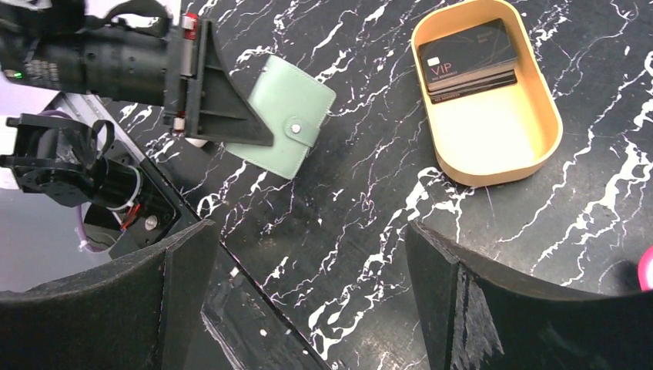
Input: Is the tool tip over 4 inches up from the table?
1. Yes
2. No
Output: 1. Yes
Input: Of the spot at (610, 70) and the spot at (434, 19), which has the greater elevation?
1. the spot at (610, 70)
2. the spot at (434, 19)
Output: 2. the spot at (434, 19)
